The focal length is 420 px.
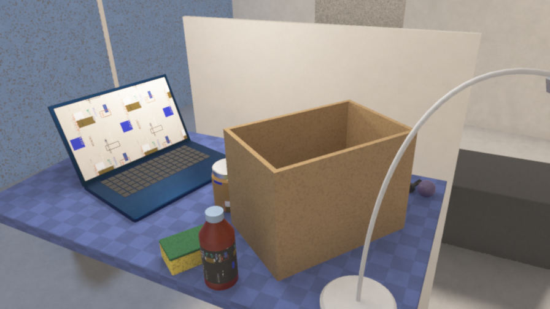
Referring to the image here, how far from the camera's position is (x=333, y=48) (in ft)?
4.409

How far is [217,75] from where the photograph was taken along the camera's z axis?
1.587 m

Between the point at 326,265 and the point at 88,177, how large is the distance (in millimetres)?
634

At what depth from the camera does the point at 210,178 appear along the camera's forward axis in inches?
41.13

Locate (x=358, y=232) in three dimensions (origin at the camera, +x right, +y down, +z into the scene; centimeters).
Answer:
(15.9, 14.8, 79.7)

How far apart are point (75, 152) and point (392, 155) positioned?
74.5 cm

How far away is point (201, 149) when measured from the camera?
3.909 feet

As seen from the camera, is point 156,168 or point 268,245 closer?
point 268,245

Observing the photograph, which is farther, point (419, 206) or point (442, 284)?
point (442, 284)

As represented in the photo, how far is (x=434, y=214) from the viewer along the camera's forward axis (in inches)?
35.57

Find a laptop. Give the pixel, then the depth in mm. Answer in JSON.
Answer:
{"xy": [133, 147], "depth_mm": 1123}

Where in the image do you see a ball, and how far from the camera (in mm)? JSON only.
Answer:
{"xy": [426, 188], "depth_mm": 942}

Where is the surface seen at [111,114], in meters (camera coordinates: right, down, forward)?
(-0.425, -0.104, 1.089)

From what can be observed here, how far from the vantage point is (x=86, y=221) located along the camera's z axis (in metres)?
0.914

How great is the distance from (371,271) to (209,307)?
1.233 meters

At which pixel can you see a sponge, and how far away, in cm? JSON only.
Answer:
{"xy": [182, 250], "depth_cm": 75.9}

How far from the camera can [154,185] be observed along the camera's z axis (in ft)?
3.346

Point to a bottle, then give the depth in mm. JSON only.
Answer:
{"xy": [218, 251], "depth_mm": 684}

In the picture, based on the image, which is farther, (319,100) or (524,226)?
(524,226)

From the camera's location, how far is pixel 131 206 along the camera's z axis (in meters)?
0.941

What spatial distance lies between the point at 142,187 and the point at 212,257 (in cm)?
39.8
